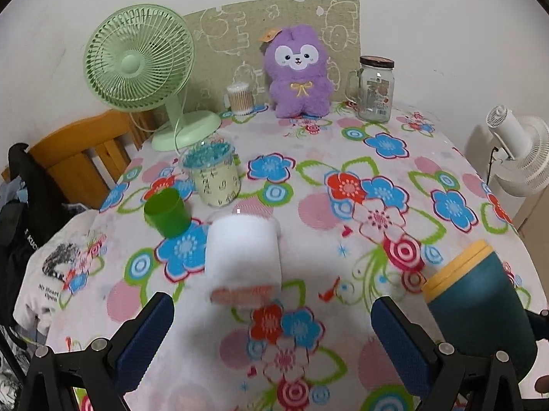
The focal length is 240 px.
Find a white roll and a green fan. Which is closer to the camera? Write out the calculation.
White roll: pixel (243, 266), depth ~ 18.7 cm
Green fan: pixel (140, 56), depth ~ 27.1 cm
Compare the depths: 18.7 < 27.1
Answer: white roll
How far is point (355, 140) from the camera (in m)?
0.400
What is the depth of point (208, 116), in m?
0.507
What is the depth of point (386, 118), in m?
0.427
